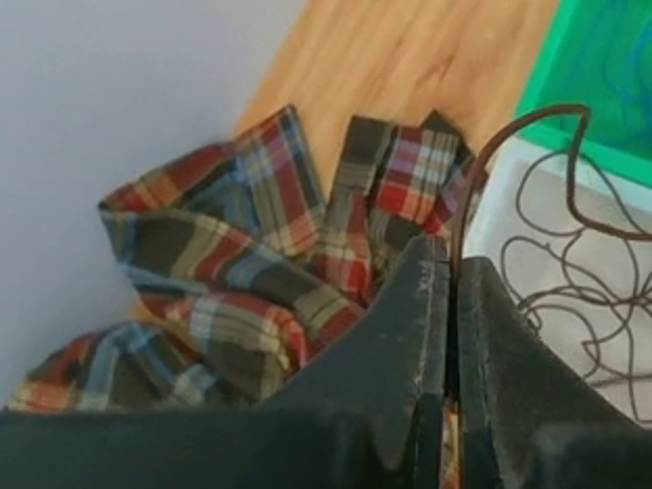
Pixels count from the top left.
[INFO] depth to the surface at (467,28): 561 mm
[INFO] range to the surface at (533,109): 444 mm
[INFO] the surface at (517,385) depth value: 89 mm
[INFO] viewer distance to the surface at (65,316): 686 mm
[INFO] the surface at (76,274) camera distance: 670 mm
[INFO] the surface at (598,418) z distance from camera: 79 mm
